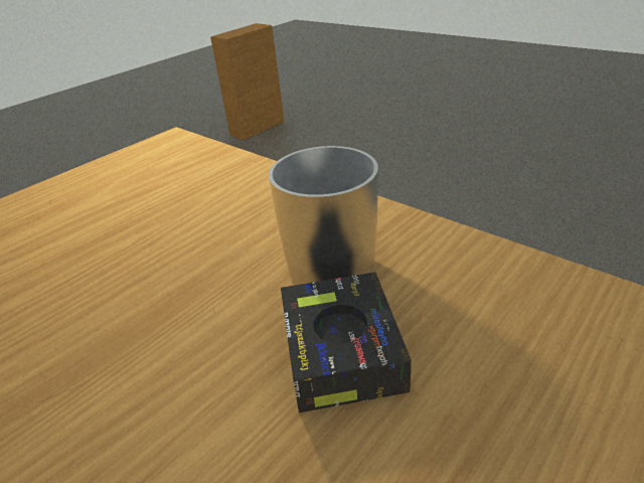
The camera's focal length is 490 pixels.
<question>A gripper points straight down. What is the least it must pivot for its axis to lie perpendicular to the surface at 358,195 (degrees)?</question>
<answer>90°</answer>
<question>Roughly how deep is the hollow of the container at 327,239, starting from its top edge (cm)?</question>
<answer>10.2 cm</answer>
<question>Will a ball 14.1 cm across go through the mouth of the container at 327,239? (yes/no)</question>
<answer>no</answer>
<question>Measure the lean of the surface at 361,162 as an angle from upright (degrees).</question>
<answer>0°</answer>
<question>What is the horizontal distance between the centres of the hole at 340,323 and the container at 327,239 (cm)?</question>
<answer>10.2 cm</answer>
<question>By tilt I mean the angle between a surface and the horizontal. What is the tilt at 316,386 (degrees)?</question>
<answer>90°</answer>
